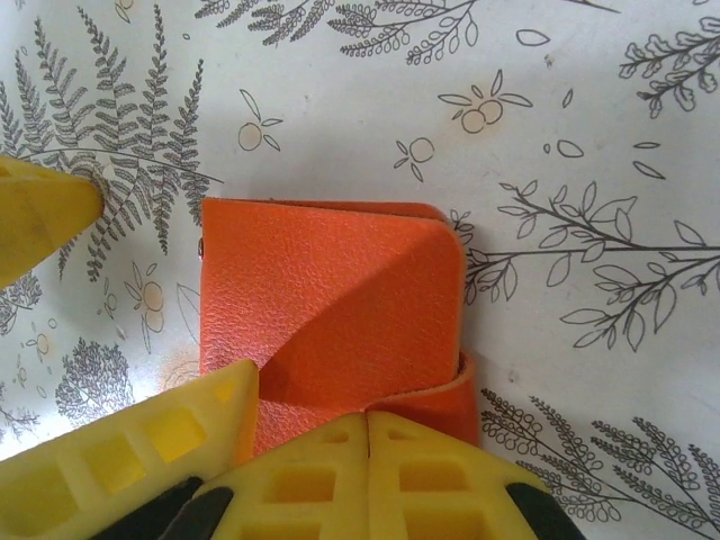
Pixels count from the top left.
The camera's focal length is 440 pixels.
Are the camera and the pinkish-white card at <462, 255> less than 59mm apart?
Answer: Can't see any pinkish-white card.
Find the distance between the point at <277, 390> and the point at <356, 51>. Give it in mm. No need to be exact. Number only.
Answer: 86
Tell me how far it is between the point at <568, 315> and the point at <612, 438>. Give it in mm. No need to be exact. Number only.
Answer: 25
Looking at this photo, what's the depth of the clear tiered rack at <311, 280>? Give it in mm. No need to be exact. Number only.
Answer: No clear tiered rack visible.
